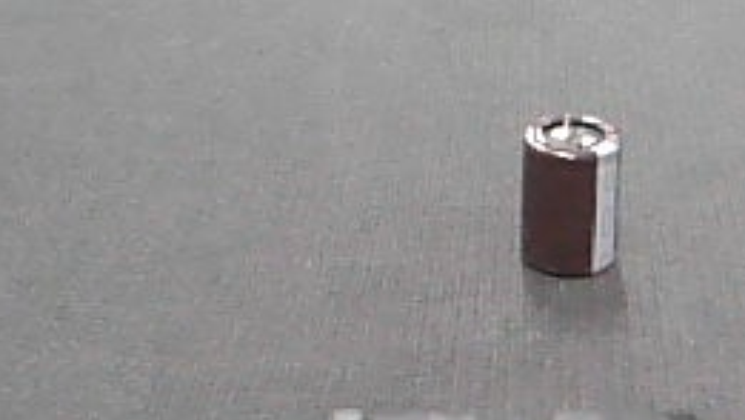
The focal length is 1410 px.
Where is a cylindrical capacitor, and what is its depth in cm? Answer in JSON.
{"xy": [572, 198], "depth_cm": 42.2}
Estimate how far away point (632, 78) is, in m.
0.58
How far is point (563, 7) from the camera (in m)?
0.65
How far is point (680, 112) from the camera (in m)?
0.55
